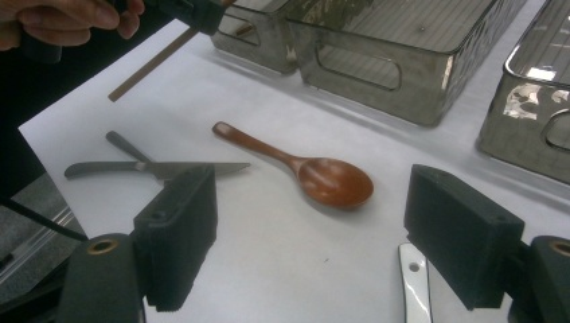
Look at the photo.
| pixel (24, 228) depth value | 48.5 in. |
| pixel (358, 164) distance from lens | 9.8 in. |
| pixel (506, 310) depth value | 6.6 in. |
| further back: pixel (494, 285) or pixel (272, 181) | Pixel (272, 181). |
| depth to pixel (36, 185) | 53.8 in. |
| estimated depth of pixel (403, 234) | 8.1 in. |
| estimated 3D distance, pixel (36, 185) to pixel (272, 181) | 63.1 in. |
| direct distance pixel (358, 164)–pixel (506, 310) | 5.3 in. |
